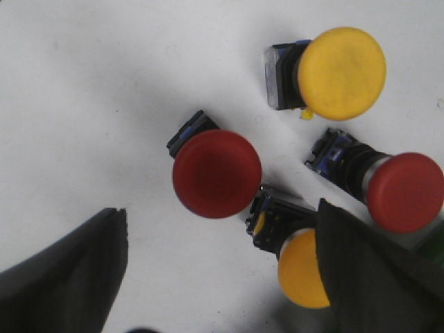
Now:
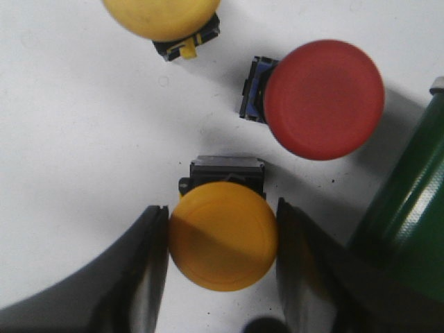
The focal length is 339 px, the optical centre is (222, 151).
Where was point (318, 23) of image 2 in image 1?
[383, 118]
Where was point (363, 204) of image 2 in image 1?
hidden
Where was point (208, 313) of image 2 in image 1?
[218, 311]
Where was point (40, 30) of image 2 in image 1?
[183, 47]
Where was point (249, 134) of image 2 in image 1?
[304, 181]
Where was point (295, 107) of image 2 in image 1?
[392, 192]
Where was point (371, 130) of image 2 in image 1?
[429, 222]
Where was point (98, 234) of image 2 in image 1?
[158, 221]
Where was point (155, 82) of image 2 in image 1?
[252, 118]
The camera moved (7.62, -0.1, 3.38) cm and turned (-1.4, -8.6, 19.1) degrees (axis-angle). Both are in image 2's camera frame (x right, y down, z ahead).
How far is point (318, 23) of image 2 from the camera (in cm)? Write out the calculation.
Match in image 1: (383, 118)
Lens distortion: small
Corrected for the turn = (383, 118) rotated by (1.4, 8.6, -19.1) degrees = (427, 42)
Disparity in x = 427 - 318 = 109 px
Pixels from centre = 427 - 222 = 205 px
Depth = (focal length * move right - pixels from centre * move ahead) / disparity = (339 * 7.62 - 205 * 3.38) / 109 = (2583.18 - 692.9) / 109 = 1890.28 / 109 = 17.3 cm
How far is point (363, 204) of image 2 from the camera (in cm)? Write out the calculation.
Match in image 1: hidden, so can't triangulate
Depth by eye ≈ 19.5 cm
